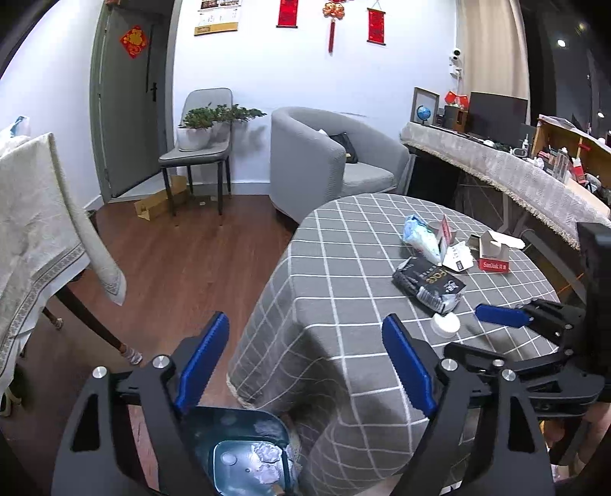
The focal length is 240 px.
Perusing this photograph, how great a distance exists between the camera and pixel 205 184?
5.362 ft

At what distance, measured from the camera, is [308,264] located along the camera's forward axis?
262 mm

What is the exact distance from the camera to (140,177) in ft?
6.479

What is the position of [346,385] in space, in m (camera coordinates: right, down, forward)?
(0.033, 0.100, 0.156)

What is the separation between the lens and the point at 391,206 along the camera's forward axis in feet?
1.394

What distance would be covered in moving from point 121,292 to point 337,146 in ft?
2.901

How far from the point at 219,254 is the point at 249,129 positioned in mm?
941

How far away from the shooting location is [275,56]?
1.158 metres

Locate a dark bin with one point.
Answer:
[229, 458]

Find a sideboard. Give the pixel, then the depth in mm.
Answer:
(497, 168), 762 mm

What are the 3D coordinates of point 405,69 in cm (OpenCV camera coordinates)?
(76.5, -137.4, 122.5)

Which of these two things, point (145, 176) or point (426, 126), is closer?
point (426, 126)

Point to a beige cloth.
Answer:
(34, 237)

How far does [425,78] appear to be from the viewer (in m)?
1.255

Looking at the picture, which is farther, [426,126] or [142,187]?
[142,187]

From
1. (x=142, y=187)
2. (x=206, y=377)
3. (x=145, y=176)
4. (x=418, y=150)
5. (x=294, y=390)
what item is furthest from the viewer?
(x=145, y=176)

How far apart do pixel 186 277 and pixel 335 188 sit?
762mm

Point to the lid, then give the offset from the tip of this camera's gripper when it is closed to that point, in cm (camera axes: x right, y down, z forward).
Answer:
[445,324], offset (13.5, 3.4, 5.5)

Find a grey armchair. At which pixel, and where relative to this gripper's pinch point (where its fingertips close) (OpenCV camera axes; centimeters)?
(328,160), offset (10.1, -40.1, 74.9)

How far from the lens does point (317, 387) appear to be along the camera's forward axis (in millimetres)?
277

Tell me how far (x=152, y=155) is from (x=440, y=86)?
2.914 meters

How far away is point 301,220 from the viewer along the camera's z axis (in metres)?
1.159
